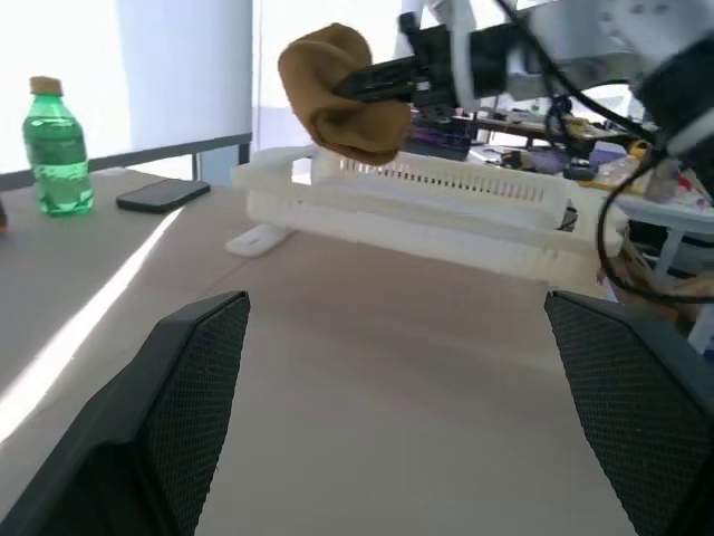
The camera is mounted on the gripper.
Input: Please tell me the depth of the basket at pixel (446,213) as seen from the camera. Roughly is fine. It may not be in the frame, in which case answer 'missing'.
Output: 35 cm.
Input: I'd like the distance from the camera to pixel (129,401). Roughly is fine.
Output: 6 cm.
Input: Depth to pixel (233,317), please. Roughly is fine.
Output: 9 cm.
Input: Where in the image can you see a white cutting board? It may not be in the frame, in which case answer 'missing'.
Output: missing
